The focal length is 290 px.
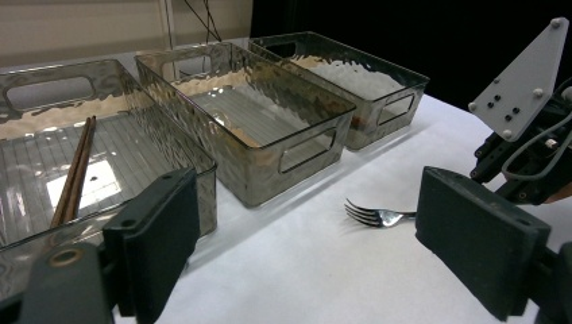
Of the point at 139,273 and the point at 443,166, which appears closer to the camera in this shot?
the point at 139,273

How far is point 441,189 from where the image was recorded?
86 millimetres

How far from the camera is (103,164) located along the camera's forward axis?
32.2 cm

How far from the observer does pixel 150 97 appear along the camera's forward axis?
1.012 feet

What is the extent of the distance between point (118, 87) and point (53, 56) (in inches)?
37.07

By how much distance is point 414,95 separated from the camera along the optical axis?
0.417 m

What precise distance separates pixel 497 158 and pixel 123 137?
16.50 inches

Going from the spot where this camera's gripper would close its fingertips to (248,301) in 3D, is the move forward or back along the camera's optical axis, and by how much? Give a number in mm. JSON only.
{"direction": "forward", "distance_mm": 108}

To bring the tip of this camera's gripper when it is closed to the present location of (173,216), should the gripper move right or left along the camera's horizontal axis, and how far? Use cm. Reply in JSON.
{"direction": "left", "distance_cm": 4.0}

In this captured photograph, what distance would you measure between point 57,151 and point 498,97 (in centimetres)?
45.1

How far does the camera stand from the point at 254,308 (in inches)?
8.55

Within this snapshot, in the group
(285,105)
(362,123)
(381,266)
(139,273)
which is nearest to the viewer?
(139,273)

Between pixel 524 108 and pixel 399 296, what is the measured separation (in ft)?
0.582

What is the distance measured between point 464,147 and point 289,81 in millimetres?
278

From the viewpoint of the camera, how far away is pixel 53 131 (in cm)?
36.0

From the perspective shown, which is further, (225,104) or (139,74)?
(225,104)

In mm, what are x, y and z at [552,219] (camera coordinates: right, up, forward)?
(301, -65, 326)

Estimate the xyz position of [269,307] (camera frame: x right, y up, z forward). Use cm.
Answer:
(-1.2, -11.0, 21.9)

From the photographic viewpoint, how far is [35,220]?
25.6 cm

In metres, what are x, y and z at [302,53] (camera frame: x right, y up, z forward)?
(0.036, 0.216, 0.583)

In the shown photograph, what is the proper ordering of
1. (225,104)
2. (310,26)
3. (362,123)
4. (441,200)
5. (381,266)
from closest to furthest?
(441,200) < (381,266) < (362,123) < (225,104) < (310,26)

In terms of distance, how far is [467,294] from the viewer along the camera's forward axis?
0.798 feet

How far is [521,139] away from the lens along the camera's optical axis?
0.259 metres

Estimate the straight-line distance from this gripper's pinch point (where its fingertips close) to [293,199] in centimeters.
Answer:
20.2

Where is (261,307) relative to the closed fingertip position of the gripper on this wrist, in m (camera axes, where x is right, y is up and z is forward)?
(-0.028, -0.103, 0.106)

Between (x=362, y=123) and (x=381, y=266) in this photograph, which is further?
(x=362, y=123)

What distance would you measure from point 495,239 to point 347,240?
213mm
